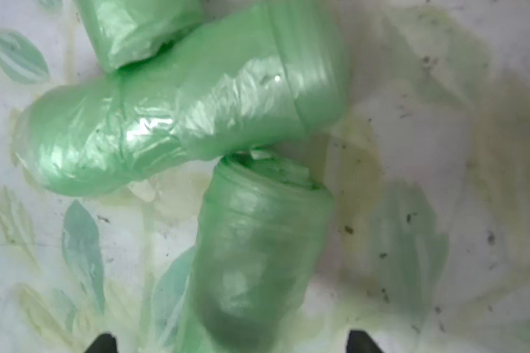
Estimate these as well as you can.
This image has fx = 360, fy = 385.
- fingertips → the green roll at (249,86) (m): 0.06
